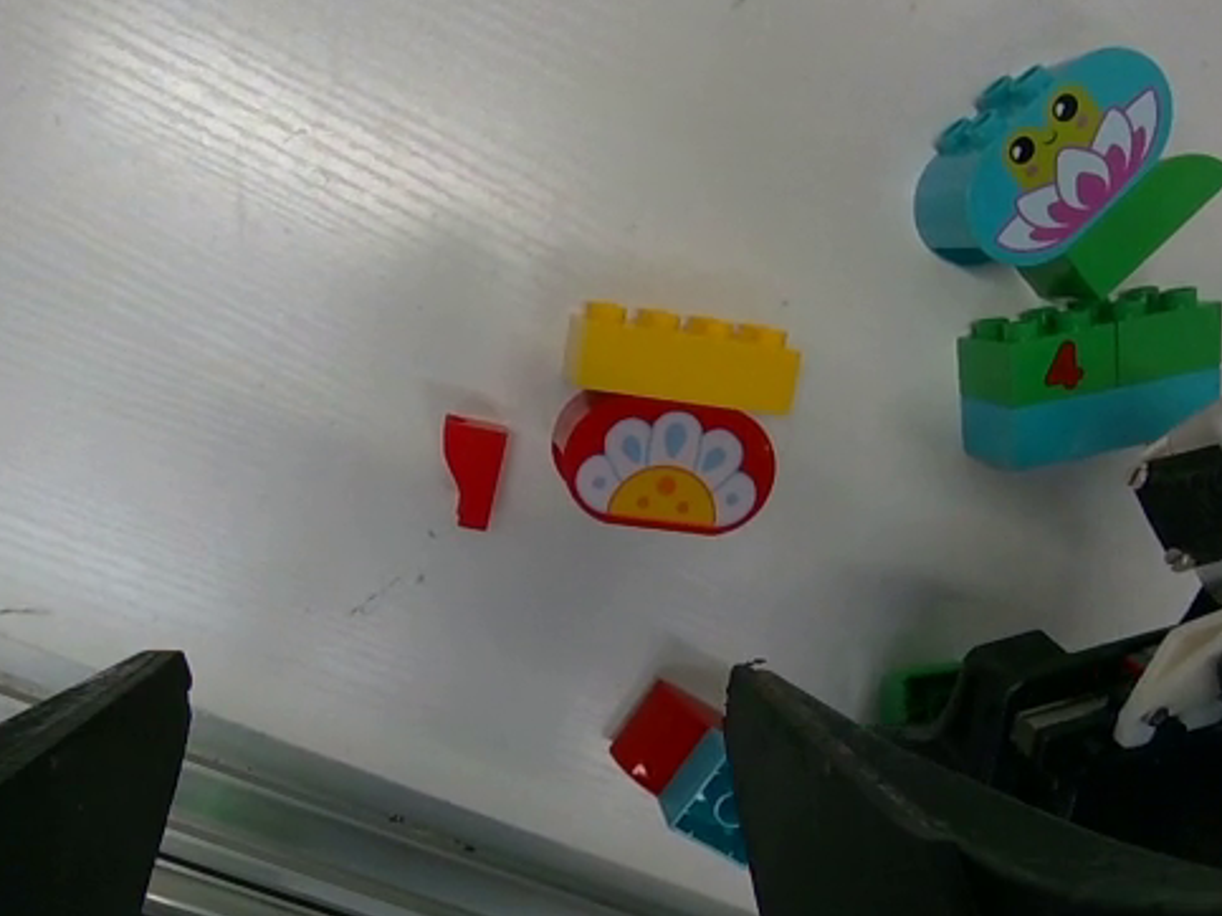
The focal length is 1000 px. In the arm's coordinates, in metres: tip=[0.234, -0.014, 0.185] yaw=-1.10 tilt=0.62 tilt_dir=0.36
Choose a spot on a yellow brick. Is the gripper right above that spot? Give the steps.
Yellow brick: pixel (702, 360)
Where the gripper would land: (433, 477)
Error right in the picture ≈ 0.077 m
Error up in the picture ≈ 0.038 m
Picture right, in the arm's axes = (cos(yaw), sin(yaw)) = (cos(-1.10), sin(-1.10)) = (0.454, -0.891)
Picture up, in the arm's axes = (-sin(yaw), cos(yaw)) = (0.891, 0.454)
Move = error right × picture right + error up × picture up = 0.077 × (0.454, -0.891) + 0.038 × (0.891, 0.454) = (0.069, -0.051) m
Goal = tip + move = (0.234, -0.014) + (0.069, -0.051) = (0.303, -0.065) m
Length of the move = √(0.069² + (-0.051)²) = 0.086 m
Lined up (within 0.02 m)? 0.086 ≥ 0.02, so no
